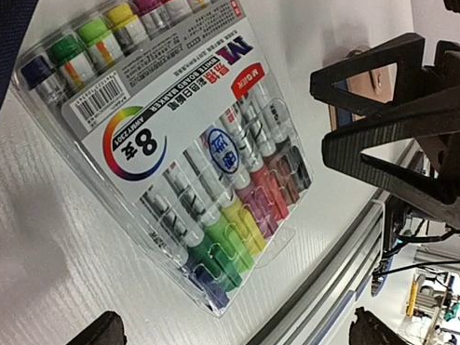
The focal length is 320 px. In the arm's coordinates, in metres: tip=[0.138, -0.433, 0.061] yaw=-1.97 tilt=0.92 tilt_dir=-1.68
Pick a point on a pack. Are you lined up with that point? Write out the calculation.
Pack: at (193, 135)
Spot straight below the gripper: (139, 269)
Error right in the picture ≈ 0.022 m
Error up in the picture ≈ 0.057 m
Picture right, in the arm's axes = (cos(yaw), sin(yaw)) = (cos(-1.97), sin(-1.97)) = (-0.389, -0.921)
Picture up, in the arm's axes = (-sin(yaw), cos(yaw)) = (0.921, -0.389)
Move = error right · picture right + error up · picture up = 0.022 · (-0.389, -0.921) + 0.057 · (0.921, -0.389) = (0.044, -0.042) m
New position = tip + move = (0.138, -0.433) + (0.044, -0.042) = (0.182, -0.475) m
Distance to move = √(0.044² + (-0.042)²) = 0.061 m
Lined up (within 0.02 m)? 0.061 ≥ 0.02, so no
